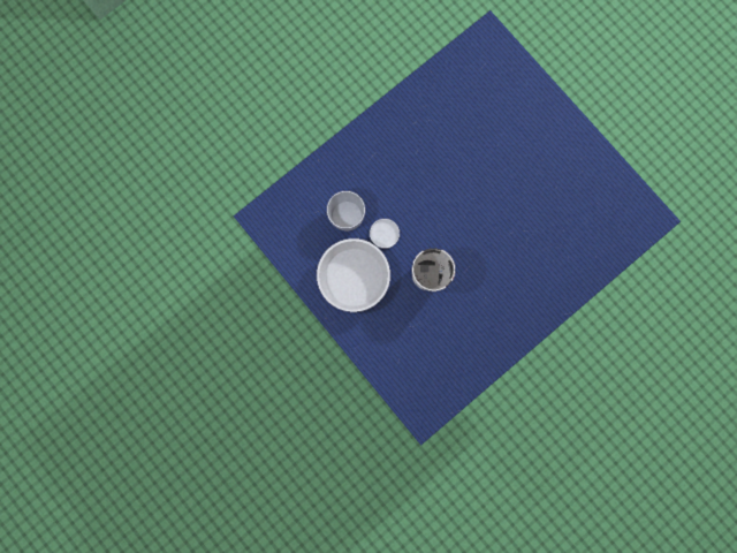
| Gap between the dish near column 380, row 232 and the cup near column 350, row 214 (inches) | 0.9 |
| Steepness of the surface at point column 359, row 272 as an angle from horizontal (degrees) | 0 |
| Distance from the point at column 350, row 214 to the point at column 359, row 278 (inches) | 5.3 |
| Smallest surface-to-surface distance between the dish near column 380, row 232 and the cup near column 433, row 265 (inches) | 2.4 |
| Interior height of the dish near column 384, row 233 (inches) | 0.3 |
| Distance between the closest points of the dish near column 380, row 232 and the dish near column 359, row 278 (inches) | 0.6 |
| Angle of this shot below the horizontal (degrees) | 84 |
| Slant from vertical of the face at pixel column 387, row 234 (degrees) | 90 |
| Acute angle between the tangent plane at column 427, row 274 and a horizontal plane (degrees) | 0 |
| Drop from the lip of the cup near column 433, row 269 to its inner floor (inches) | 3.8 |
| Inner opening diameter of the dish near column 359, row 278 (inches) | 5.4 |
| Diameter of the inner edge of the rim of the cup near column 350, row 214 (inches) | 2.8 |
